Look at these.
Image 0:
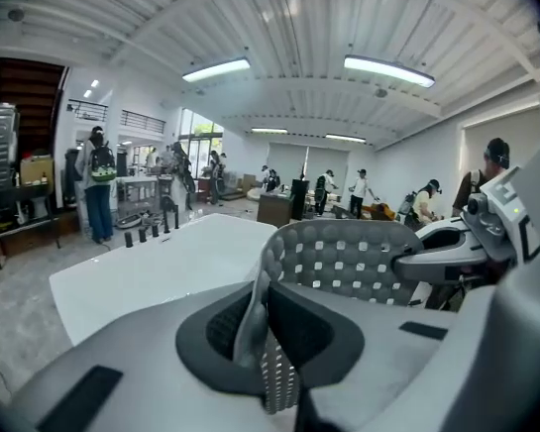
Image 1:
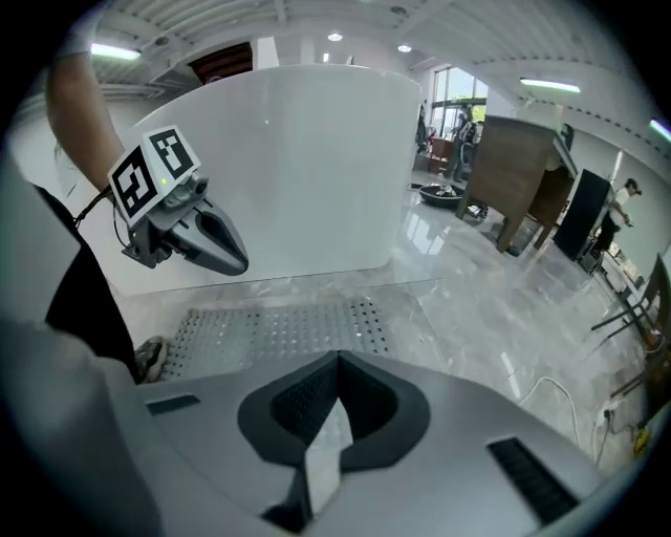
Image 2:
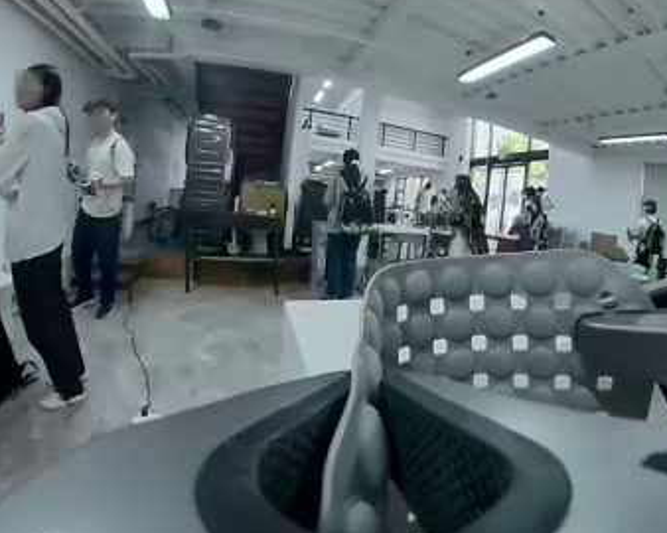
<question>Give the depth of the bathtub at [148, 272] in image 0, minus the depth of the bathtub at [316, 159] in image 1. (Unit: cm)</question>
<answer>25.3 centimetres</answer>
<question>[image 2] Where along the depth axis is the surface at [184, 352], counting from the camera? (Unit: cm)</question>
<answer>198.9 centimetres</answer>
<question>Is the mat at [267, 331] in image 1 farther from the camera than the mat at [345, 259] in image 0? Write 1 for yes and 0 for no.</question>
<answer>1</answer>
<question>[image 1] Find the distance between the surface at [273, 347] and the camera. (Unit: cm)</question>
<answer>37.8 centimetres</answer>
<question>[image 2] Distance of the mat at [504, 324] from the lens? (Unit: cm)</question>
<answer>15.2 centimetres</answer>
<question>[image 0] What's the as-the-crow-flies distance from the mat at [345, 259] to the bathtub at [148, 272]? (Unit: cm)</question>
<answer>80.6 centimetres</answer>
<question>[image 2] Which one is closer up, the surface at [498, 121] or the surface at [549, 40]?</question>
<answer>The surface at [549, 40]</answer>
